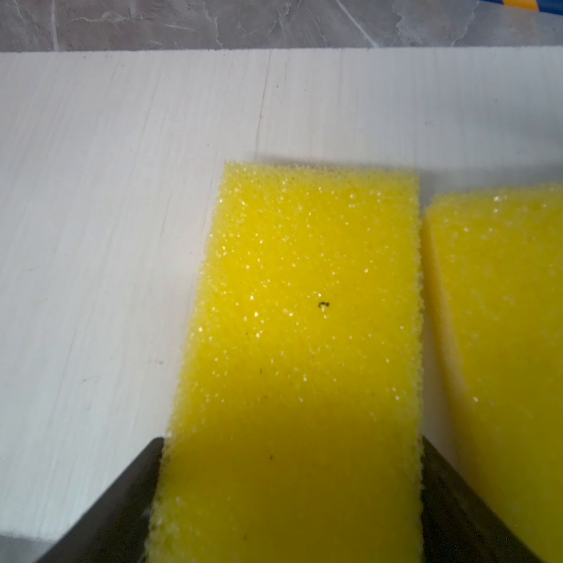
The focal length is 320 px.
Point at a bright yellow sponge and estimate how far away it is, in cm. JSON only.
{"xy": [289, 474], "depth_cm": 7.7}
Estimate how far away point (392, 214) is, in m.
0.101
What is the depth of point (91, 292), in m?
0.125
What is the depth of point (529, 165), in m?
0.127
